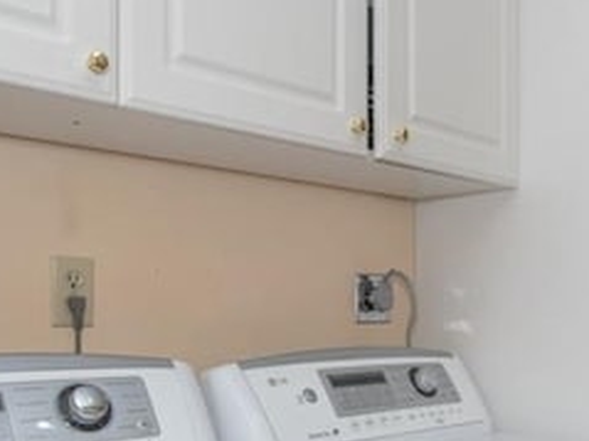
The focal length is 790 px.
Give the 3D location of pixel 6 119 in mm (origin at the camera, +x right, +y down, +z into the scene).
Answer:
(-410, -140, 1289)

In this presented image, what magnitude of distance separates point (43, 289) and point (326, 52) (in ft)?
2.00

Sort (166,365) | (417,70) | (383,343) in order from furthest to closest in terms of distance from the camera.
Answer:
(383,343), (417,70), (166,365)

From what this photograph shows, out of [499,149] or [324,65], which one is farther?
[499,149]

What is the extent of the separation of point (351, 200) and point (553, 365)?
0.59 meters

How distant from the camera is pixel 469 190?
1759 mm

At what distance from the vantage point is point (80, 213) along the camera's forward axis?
144 cm

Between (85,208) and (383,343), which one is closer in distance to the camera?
(85,208)

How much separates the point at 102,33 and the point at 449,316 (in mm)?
1008

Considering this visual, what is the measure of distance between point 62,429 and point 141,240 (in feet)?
1.53

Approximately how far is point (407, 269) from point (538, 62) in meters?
0.57

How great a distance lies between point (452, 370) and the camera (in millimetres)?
1592

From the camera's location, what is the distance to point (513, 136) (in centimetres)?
168

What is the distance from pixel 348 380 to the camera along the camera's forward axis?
55.8 inches

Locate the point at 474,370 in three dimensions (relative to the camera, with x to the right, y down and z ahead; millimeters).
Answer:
(407, 339, 1719)

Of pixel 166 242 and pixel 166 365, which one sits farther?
pixel 166 242

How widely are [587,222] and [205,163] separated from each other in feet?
2.51

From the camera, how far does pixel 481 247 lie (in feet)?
5.75

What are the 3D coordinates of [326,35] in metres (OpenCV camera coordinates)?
(0.06, -0.31, 1.39)

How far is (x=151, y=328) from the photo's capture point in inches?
58.5

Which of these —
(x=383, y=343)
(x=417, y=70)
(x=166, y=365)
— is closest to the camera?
(x=166, y=365)

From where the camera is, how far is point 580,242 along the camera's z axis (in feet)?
5.08

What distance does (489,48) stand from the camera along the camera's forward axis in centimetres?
165
